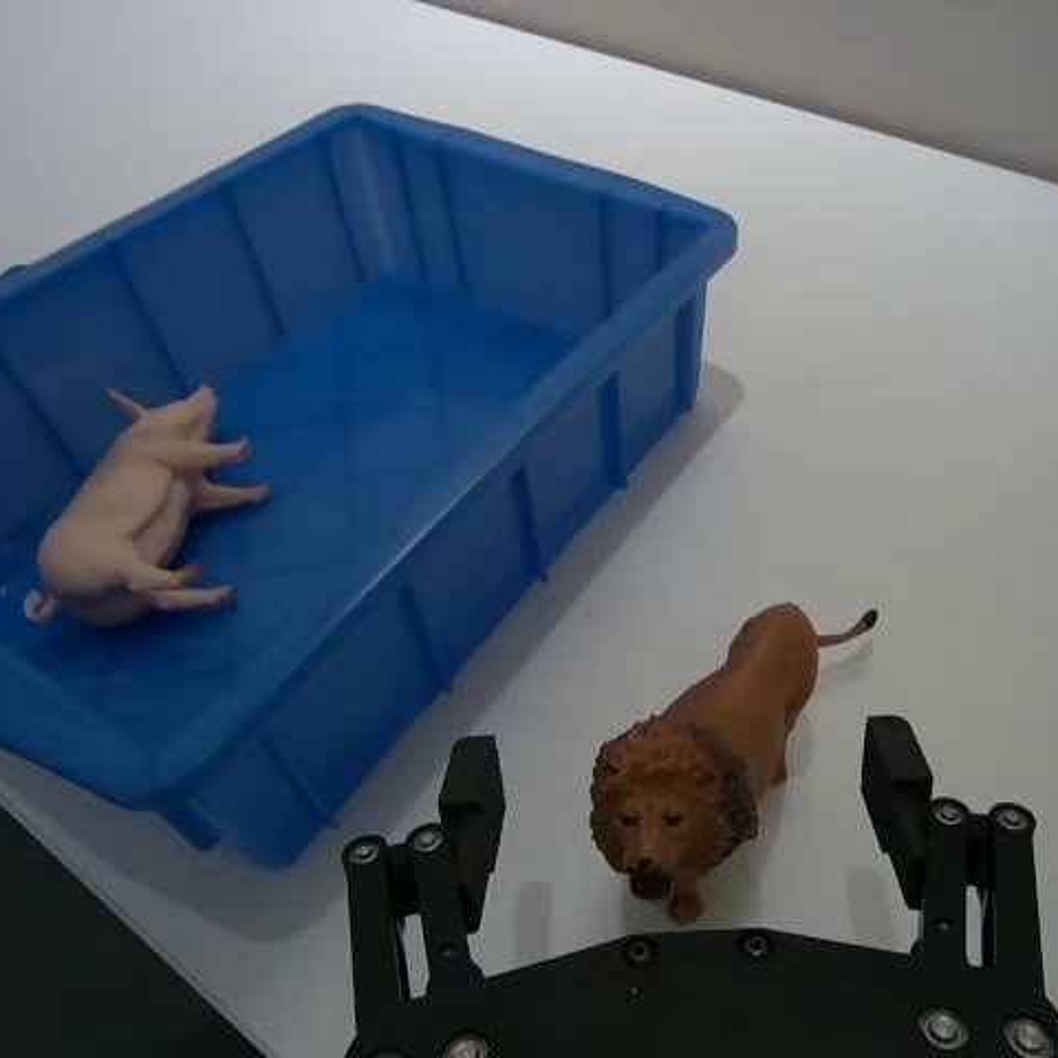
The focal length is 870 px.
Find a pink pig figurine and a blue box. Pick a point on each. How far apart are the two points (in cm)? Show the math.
Pink pig figurine: at (142, 503), depth ~ 25.7 cm
Blue box: at (618, 206), depth ~ 30.1 cm
Offset in the image plane ~ 17.5 cm
Depth offset = 30.1 - 25.7 = 4.4 cm
Total distance = sqrt(offset in the image plane**2 + depth offset**2) = sqrt(17.5**2 + 4.4**2) = 18.0 cm
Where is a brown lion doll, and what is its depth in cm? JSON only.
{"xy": [708, 735], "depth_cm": 17.2}
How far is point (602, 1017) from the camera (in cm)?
10.3
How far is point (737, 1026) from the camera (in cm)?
10.1
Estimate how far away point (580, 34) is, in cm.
56.6
